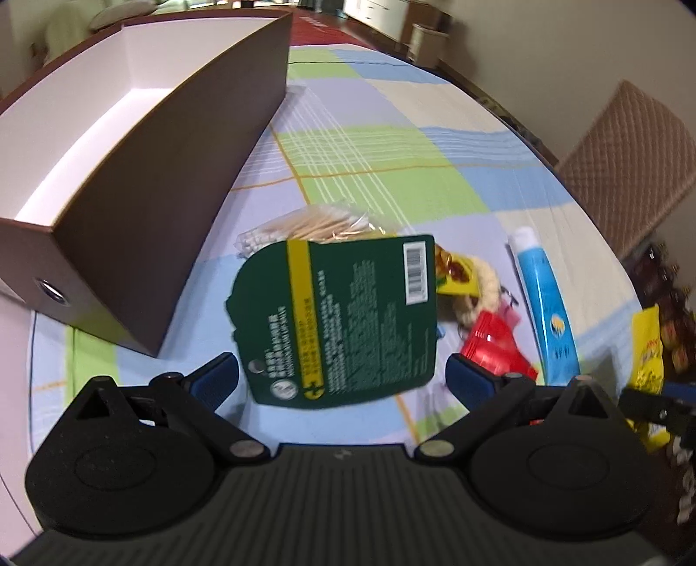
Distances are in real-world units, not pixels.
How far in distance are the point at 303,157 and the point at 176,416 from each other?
268 mm

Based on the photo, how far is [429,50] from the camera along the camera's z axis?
2338 mm

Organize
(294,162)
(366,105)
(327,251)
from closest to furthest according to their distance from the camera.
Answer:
(327,251)
(294,162)
(366,105)

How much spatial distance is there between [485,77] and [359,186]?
8.808 feet

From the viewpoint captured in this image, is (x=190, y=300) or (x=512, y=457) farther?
(x=190, y=300)

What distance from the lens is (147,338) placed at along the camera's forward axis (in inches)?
6.29

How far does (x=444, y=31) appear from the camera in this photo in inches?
87.13

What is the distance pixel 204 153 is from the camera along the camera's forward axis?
0.614 ft

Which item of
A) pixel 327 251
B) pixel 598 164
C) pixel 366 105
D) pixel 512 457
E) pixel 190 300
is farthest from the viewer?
pixel 598 164

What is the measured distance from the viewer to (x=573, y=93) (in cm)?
146.7

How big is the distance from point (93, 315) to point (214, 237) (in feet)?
0.378

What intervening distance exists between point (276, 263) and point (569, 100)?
93.32 inches

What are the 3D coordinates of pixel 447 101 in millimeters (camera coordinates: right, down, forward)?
(161, -265, 423)

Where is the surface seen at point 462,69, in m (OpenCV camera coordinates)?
(1.071, -1.832, 2.305)

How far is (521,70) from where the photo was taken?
176.6 centimetres

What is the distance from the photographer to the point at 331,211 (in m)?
0.224

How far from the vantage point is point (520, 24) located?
1549 mm

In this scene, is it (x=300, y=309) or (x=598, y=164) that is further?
(x=598, y=164)

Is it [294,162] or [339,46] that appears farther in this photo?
[339,46]

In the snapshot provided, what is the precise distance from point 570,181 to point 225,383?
4.086 feet

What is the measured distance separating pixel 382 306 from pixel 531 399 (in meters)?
0.096

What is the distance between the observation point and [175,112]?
13.7 centimetres

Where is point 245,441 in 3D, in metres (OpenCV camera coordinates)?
(-0.021, 0.037, 0.063)
